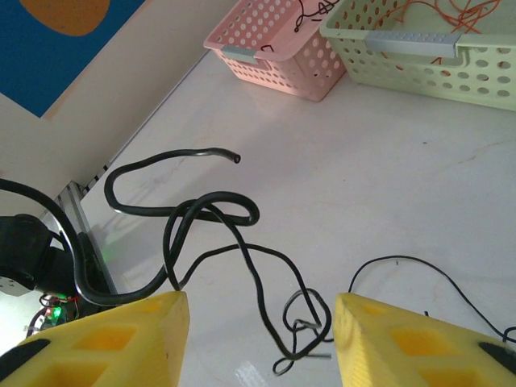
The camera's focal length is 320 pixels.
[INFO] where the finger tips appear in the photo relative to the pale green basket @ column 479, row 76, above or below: below
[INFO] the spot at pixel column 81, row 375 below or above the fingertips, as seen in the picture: below
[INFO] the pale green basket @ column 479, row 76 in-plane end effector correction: right: 17.5 cm, then up: 4.3 cm
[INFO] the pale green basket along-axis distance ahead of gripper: 19.8 cm
